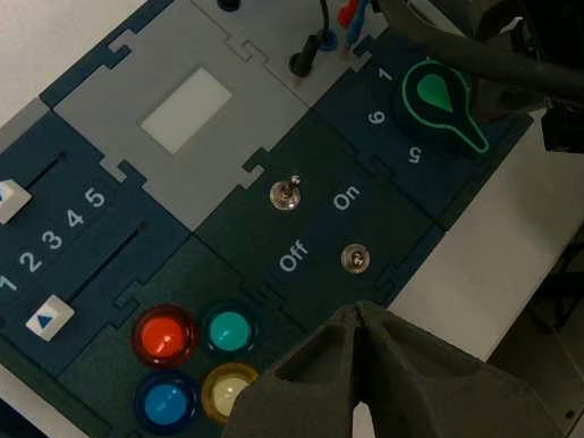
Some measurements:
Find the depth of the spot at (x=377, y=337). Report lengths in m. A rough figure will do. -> The camera is 0.11 meters from the spot at (x=377, y=337).
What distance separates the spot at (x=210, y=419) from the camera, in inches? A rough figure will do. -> Looks like 10 inches.
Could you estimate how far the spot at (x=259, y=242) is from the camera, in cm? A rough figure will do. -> I'd estimate 28 centimeters.
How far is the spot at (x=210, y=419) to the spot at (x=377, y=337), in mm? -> ~175 millimeters
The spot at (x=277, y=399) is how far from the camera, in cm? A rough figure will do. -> Depth: 8 centimeters.
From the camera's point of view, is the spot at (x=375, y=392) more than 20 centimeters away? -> no
